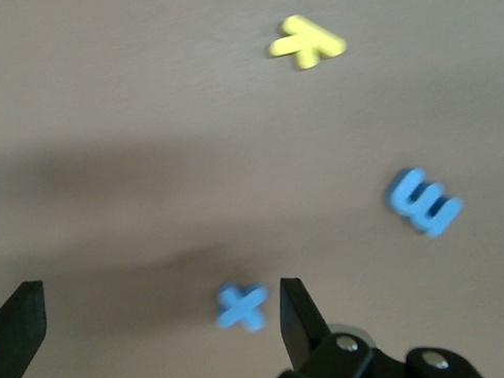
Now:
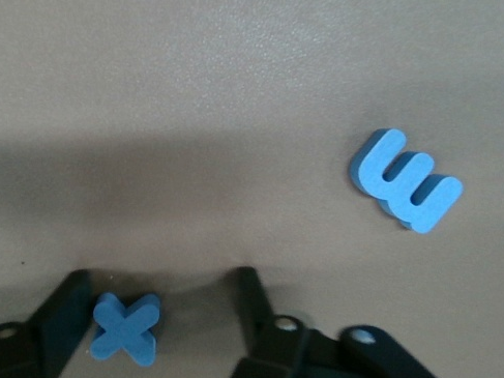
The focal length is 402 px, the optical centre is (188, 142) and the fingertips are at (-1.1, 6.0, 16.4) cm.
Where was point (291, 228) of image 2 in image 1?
[344, 235]
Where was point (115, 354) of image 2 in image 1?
[233, 325]
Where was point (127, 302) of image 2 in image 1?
[243, 288]
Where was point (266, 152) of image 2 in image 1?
[326, 183]
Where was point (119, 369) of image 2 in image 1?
[234, 334]
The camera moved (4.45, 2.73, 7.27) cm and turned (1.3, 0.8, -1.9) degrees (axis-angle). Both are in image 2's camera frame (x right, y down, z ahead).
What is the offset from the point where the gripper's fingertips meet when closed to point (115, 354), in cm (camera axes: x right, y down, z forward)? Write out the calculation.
Same point in image 1: (233, 325)
Lens distortion: small
Without the rotation = (233, 325) rotated by (-1.3, -0.8, 1.9) degrees = (221, 337)
Parallax in x = 221 - 115 = 106 px
Pixels from centre = 221 - 188 = 33 px
Depth = (focal length * move right - pixels from centre * move ahead) / parallax = (402 * 4.45 - 33 * 7.27) / 106 = (1788.9 - 239.91) / 106 = 1548.99 / 106 = 14.6 cm
Right of the camera = (x - centre x) * depth / focal length = (115 - 188) * 14.6 / 402 = -2.7 cm
Down from the camera = (y - centre y) * depth / focal length = (354 - 142) * 14.6 / 402 = 7.7 cm
From the fingertips = (right, down, depth) - fingertips = (-2.7, 7.7, 14.6) - (-1.1, 6.0, 16.4) = (-1.6, 1.7, -1.8) cm
Between the fingers? maybe
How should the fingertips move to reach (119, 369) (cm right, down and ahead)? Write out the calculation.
Same point in image 1: (234, 334)
Lens distortion: small
Without the rotation = (234, 334) rotated by (-1.3, -0.8, 1.9) degrees = (222, 346)
Parallax in x = 222 - 119 = 103 px
Pixels from centre = 222 - 188 = 34 px
Depth = (focal length * move right - pixels from centre * move ahead) / parallax = (402 * 4.45 - 34 * 7.27) / 103 = (1788.9 - 247.18) / 103 = 1541.72 / 103 = 15.0 cm
Right of the camera = (x - centre x) * depth / focal length = (119 - 188) * 15.0 / 402 = -2.6 cm
Down from the camera = (y - centre y) * depth / focal length = (369 - 142) * 15.0 / 402 = 8.5 cm
From the fingertips = (right, down, depth) - fingertips = (-2.6, 8.5, 15.0) - (-1.1, 6.0, 16.4) = (-1.5, 2.5, -1.4) cm
Between the fingers? no
